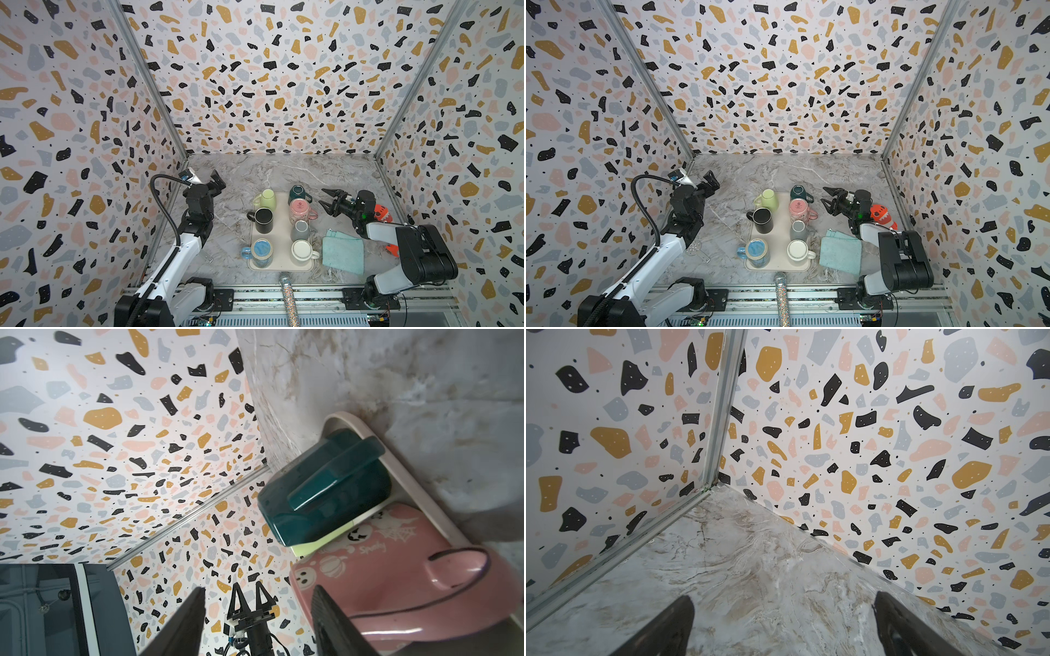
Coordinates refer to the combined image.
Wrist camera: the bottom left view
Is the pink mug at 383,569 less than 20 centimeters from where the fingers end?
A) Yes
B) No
A)
